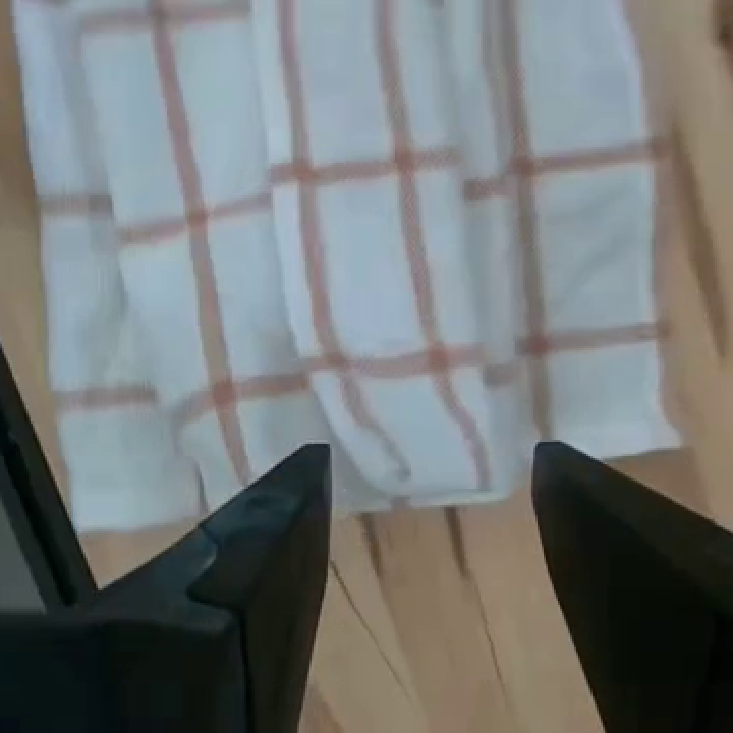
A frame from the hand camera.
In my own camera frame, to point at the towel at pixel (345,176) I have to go up.
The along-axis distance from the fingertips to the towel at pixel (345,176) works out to 120 mm.
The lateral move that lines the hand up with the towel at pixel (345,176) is 19 mm left.
